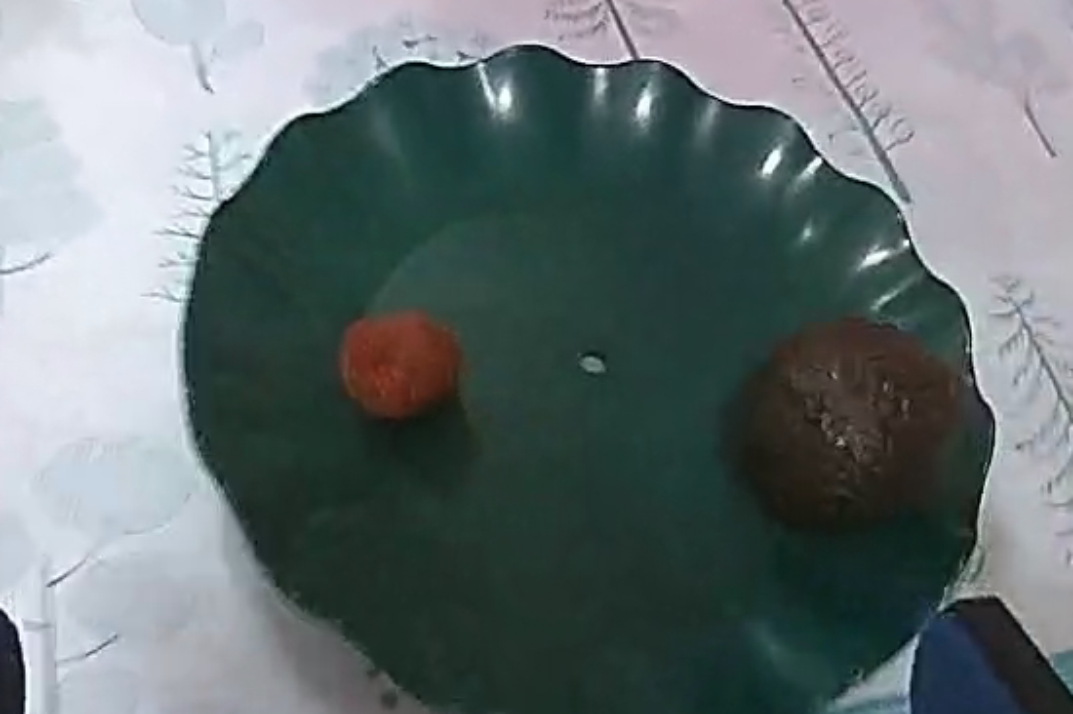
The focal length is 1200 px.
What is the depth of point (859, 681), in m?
0.284
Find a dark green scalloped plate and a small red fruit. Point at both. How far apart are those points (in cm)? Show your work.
Dark green scalloped plate: at (553, 553), depth ≈ 32.1 cm
Small red fruit: at (400, 359), depth ≈ 32.4 cm
Gap across the image ≈ 6.7 cm
Depth gap = 32.4 - 32.1 = 0.3 cm
Total distance = √(gap across the image² + depth gap²) = √(6.7² + 0.3²) = 6.7 cm
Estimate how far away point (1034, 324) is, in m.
0.404
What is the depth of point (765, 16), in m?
0.494
